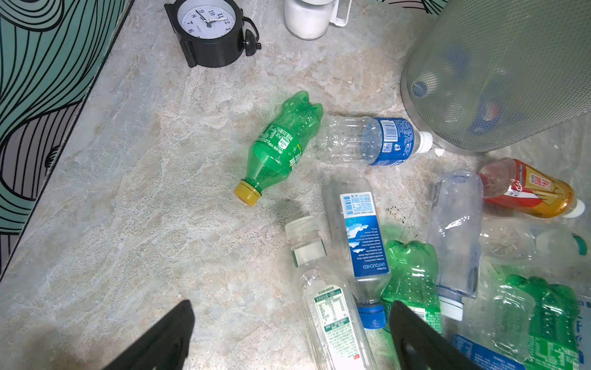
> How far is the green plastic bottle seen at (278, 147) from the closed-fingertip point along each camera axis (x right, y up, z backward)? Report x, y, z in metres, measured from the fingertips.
(-0.015, 0.099, -0.156)
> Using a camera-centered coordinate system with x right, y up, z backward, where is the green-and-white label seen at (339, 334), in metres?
(0.048, -0.133, -0.204)
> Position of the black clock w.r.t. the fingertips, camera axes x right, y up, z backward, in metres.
(-0.127, 0.291, -0.225)
